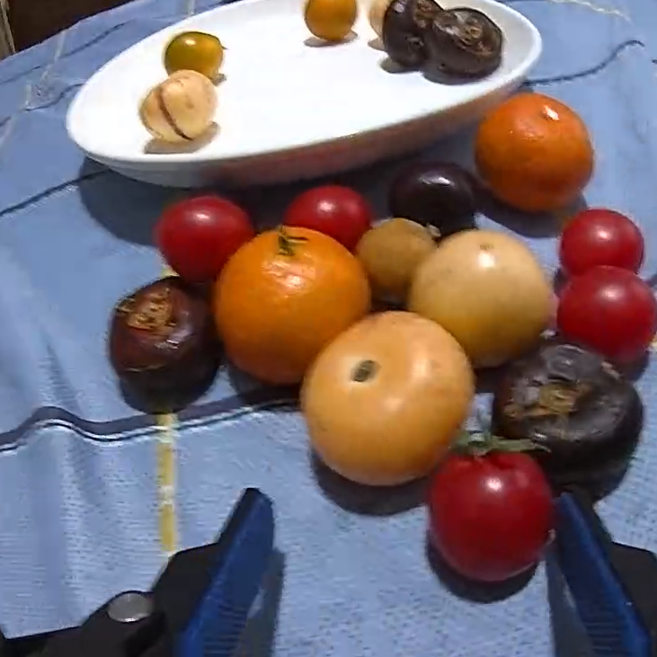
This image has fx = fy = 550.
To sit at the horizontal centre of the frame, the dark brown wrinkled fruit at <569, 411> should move left.
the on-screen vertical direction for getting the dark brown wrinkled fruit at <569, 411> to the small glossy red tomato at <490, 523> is down
